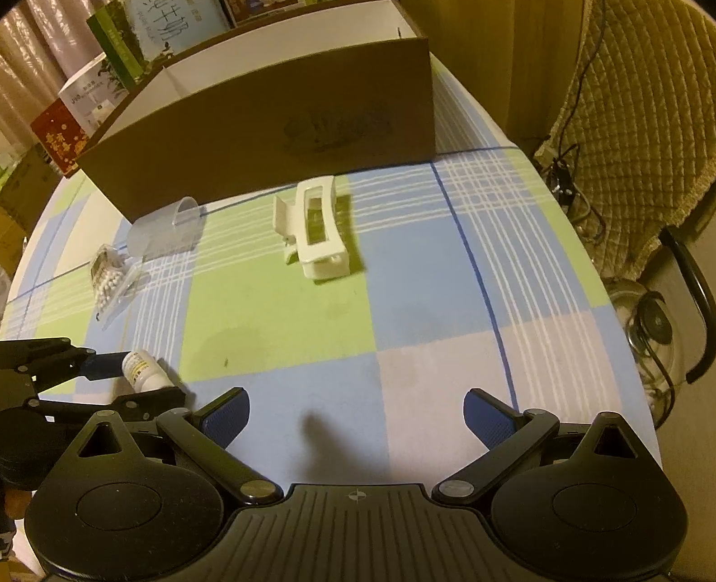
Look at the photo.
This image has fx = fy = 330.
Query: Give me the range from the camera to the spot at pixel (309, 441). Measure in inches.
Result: 7 in
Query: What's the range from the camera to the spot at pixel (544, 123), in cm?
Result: 74 cm
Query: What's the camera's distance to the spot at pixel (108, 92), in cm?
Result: 40 cm
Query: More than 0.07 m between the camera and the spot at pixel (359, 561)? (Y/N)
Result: N
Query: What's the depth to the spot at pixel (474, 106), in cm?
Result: 32 cm
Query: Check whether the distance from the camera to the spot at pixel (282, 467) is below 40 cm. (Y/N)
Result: Y
